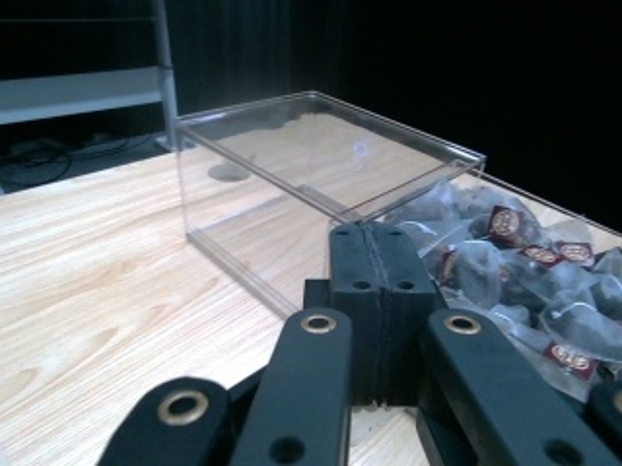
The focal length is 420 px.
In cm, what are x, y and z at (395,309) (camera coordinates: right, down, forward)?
(1.6, 1.5, 7.9)

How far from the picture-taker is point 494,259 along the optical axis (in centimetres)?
23.7

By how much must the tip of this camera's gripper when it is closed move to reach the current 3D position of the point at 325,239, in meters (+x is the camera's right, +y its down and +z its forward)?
(-0.004, -0.004, 0.131)

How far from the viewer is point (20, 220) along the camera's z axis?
1.272 ft

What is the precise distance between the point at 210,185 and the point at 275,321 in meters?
0.11

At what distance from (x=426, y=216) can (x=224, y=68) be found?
212.4cm

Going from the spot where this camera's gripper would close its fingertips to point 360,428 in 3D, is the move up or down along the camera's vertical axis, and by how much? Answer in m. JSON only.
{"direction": "down", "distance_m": 0.107}

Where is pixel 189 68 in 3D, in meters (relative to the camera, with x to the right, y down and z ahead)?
(-0.580, -0.787, 2.033)

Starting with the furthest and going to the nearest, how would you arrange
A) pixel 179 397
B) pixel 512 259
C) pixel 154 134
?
pixel 154 134, pixel 512 259, pixel 179 397

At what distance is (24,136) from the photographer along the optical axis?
183.0 centimetres

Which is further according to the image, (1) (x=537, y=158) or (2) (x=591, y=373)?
(1) (x=537, y=158)

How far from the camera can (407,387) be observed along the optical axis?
0.270ft

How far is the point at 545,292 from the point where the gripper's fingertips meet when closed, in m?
0.16

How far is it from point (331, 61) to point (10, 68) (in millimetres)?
1160

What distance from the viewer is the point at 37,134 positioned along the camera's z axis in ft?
6.09

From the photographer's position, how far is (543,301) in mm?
222

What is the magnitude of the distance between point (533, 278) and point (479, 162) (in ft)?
0.37

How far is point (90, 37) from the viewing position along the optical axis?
165.0 centimetres

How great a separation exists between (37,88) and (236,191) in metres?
1.57

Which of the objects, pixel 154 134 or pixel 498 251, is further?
pixel 154 134

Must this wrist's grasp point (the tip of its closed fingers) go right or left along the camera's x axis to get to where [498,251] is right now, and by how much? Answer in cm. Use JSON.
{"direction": "right", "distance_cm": 9.7}

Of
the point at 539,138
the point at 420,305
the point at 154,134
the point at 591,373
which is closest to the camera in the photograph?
the point at 420,305

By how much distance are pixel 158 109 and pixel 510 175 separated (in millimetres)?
1705

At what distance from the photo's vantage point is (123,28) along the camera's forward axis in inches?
67.08

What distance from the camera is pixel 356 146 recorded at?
39.8cm

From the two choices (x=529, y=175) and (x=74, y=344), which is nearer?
(x=74, y=344)

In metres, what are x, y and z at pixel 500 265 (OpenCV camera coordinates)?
(0.108, 0.018, 0.237)
